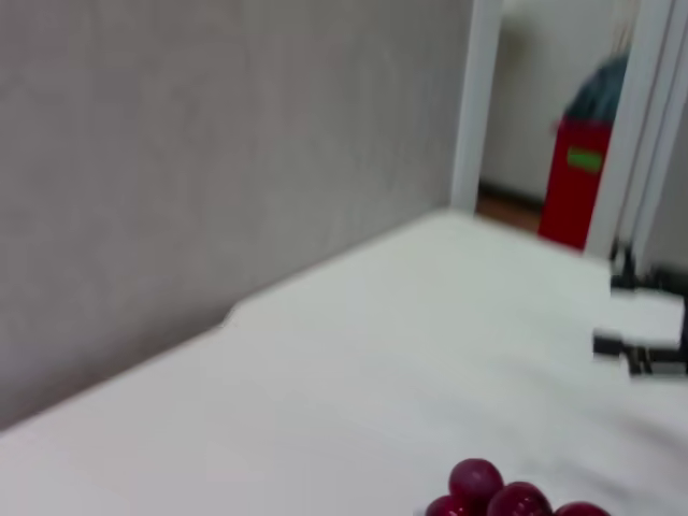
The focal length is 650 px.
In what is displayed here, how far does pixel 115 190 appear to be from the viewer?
606 mm

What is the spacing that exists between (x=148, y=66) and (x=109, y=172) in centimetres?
10.1

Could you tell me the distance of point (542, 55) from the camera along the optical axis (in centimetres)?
259.2

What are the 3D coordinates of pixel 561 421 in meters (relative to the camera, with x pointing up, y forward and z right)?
(-0.149, 0.610, 0.208)

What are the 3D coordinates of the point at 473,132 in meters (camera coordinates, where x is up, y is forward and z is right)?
(0.197, 1.007, 0.209)

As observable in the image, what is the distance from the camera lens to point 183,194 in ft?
2.167

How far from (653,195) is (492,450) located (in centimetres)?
64.1

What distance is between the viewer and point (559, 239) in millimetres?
2183

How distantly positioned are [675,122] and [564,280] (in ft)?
1.092

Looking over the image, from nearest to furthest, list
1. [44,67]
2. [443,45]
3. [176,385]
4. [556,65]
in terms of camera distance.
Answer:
1. [44,67]
2. [176,385]
3. [443,45]
4. [556,65]

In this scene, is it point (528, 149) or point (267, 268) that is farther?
point (528, 149)

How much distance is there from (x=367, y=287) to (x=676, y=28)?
1.882 feet

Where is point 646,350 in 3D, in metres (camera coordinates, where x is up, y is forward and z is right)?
(-0.065, 0.479, 0.224)

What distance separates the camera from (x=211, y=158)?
670mm

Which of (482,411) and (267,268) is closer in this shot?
(482,411)

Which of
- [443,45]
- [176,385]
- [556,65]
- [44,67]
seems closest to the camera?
[44,67]

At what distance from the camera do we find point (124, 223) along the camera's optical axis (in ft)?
2.060

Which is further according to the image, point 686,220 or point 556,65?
point 556,65

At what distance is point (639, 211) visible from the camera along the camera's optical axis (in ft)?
3.492

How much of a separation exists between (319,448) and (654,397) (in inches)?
12.94

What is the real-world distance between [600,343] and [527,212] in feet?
7.944

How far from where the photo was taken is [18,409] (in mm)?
621

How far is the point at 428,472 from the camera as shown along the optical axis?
0.549m
